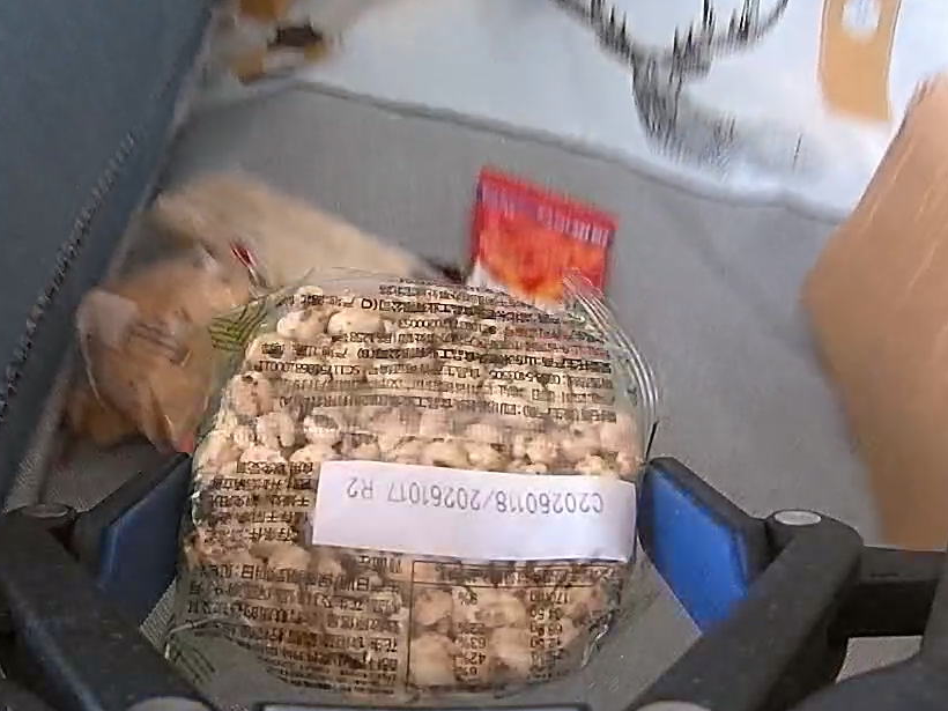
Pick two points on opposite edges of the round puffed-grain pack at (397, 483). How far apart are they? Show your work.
Real size ≈ 7.0 cm
Edge pixels: (194, 458), (634, 514)
Size in pixels = √((634 − 194)² + (514 − 458)²) = 444 px
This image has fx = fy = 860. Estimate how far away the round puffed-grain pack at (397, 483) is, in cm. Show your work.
Distance from the camera = focal length × real size ÷ size in pixels = 860 × 7.0 ÷ 444 = 13.6 cm
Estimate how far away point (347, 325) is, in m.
0.15
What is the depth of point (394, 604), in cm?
12.2
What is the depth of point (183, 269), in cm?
24.9
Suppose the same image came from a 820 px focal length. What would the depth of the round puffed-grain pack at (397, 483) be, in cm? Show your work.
Distance from the camera = focal length × real size ÷ size in pixels = 820 × 7.0 ÷ 444 = 12.9 cm
